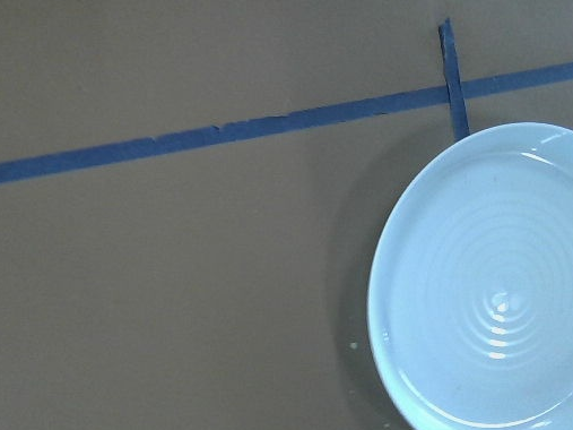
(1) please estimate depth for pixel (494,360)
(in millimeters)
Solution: around 296 mm
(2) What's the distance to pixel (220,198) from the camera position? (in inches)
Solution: around 10.6 in
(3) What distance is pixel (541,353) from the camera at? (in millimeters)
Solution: around 303 mm
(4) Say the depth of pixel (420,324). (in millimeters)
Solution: around 288 mm
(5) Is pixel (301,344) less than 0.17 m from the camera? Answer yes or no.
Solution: no
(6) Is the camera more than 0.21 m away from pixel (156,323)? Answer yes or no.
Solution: yes
